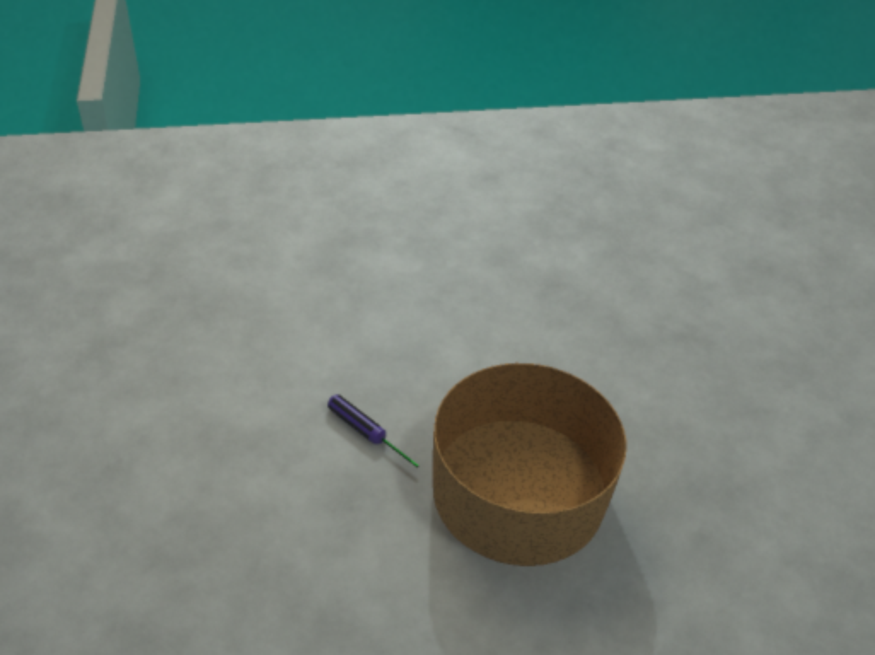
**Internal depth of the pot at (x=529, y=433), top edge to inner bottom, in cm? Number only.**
8.0

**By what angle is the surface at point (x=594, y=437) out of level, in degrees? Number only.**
87

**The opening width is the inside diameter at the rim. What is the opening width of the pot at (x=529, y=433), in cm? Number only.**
16.4

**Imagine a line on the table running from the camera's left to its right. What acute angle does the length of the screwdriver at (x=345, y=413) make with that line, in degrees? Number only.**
42

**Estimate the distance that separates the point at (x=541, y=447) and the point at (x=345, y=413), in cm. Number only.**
19.3

